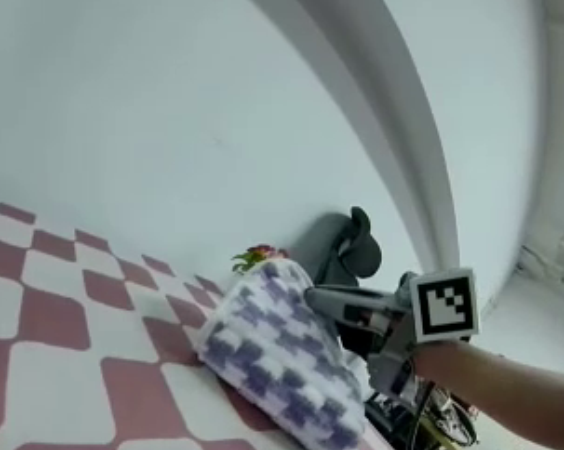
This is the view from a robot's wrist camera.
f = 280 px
The towel at (287, 357) and pixel (386, 285): which one is nearer to the camera?
The towel at (287, 357).

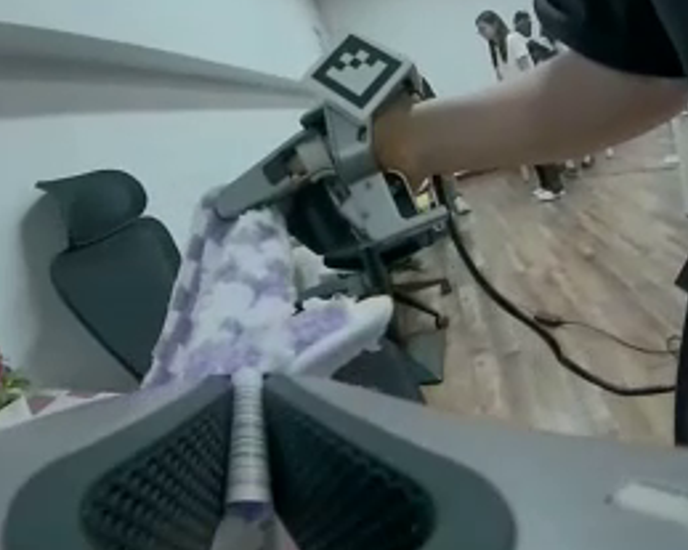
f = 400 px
The black high-backed office chair at (112, 269) and pixel (251, 81): which one is nearer to the camera?
The black high-backed office chair at (112, 269).

